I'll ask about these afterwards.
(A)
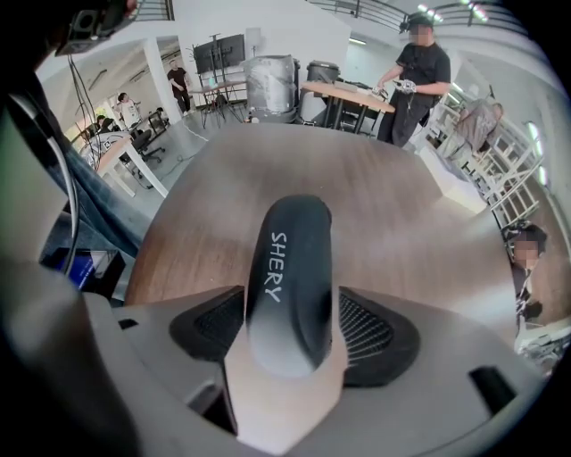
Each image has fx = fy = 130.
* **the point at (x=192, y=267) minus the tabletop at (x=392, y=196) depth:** -0.068m
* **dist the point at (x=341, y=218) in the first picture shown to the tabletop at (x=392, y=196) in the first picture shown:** 0.128m
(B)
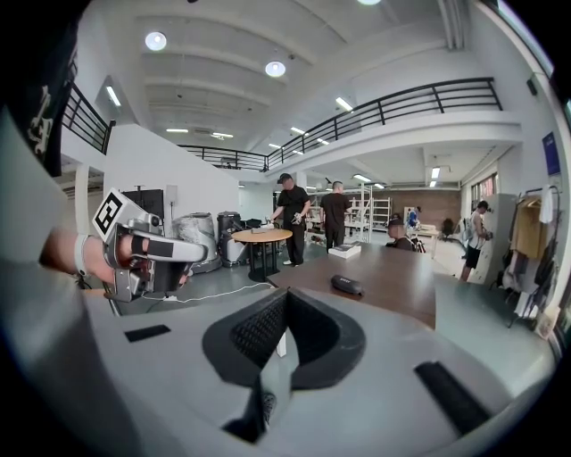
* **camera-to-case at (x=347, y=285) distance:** 0.563m
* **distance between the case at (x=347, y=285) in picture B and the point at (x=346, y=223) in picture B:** 3.124m
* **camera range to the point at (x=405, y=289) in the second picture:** 0.509m
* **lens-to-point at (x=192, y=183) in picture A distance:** 0.201m
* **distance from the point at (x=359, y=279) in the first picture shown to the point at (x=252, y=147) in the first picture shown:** 0.296m
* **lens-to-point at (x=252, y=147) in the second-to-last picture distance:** 0.254m
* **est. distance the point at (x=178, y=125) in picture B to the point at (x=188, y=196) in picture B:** 5.721m
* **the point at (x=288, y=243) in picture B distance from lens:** 2.500m
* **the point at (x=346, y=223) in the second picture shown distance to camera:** 3.393m
